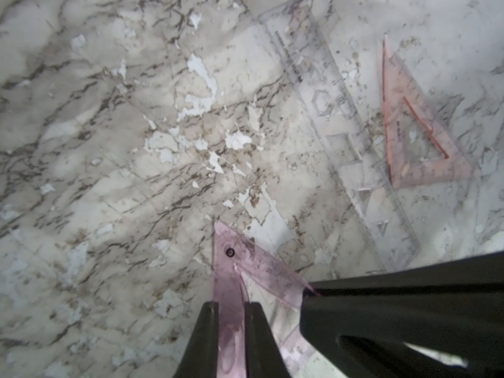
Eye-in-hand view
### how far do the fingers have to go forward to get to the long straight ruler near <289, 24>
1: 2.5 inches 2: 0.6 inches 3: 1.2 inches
1

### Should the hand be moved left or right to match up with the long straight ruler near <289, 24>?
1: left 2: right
2

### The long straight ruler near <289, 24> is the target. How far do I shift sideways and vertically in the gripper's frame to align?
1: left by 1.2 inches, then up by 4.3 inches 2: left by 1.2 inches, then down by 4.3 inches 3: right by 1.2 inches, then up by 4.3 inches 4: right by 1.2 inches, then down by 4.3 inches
3

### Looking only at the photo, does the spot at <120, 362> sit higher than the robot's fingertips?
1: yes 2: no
2

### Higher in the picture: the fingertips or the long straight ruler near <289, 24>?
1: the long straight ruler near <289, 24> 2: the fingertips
1

